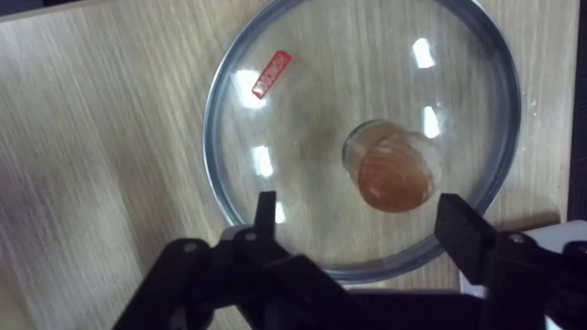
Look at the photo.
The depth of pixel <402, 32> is 195 millimeters.
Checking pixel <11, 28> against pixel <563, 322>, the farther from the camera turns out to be pixel <11, 28>.
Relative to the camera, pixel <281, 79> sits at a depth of 195 millimeters.
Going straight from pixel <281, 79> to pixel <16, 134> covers 141 millimeters.
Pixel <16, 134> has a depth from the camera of 189 millimeters.
